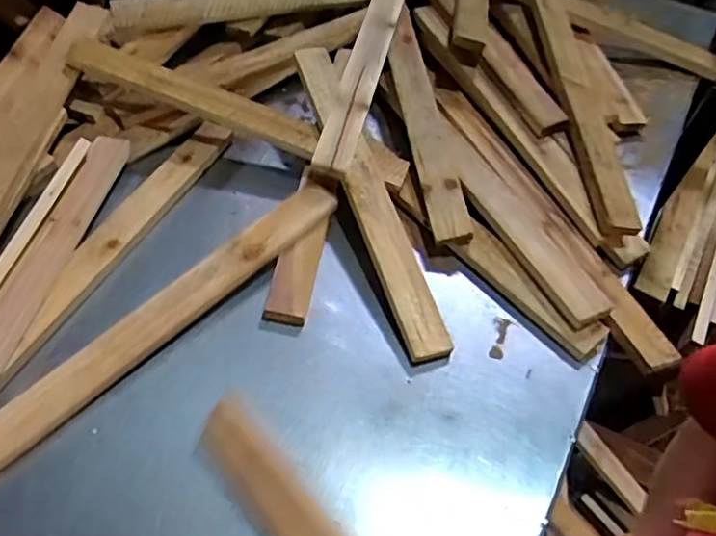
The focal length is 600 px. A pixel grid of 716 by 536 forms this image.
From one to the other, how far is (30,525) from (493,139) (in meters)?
0.756

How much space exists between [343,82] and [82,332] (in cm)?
49.2

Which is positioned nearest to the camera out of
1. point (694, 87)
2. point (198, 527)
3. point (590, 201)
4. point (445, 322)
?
point (198, 527)

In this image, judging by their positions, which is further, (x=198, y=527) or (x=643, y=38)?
(x=643, y=38)

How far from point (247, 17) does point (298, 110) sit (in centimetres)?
19.6

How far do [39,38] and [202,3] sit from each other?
27.0 cm

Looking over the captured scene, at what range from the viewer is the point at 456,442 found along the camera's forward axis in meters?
0.643

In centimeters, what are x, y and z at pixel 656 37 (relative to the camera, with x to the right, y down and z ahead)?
(53.8, -41.7, 109.6)

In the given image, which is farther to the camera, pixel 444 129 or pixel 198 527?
pixel 444 129

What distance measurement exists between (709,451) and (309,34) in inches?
33.78

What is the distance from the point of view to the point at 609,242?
792 millimetres

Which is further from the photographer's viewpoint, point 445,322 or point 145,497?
point 445,322

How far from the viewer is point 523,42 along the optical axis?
106.5 centimetres

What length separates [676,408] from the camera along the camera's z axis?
127.4cm

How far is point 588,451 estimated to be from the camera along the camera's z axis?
132.0 centimetres

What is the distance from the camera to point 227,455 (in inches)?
22.44

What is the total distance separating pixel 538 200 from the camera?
826 mm

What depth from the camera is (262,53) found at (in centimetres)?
96.9

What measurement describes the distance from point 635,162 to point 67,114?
86.7cm

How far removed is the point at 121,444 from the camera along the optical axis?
0.606 m

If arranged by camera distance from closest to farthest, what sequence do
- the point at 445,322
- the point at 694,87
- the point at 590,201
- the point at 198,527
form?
the point at 198,527 < the point at 445,322 < the point at 590,201 < the point at 694,87

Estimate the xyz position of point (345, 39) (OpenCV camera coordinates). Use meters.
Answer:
(-0.021, -0.384, 1.002)

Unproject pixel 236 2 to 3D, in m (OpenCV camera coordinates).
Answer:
(-0.209, -0.458, 1.021)
